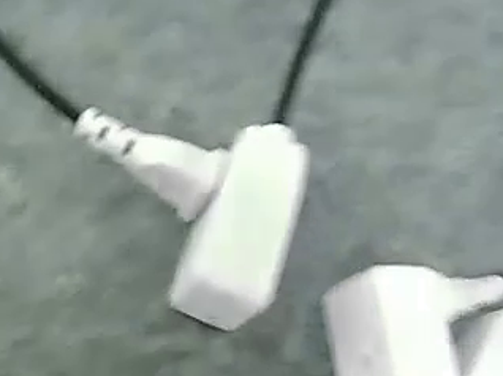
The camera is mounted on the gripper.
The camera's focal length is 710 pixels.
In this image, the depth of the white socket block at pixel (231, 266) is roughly 17.3cm.
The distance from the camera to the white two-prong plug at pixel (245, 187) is 17.4cm.
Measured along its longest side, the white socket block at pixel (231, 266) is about 5.4cm.
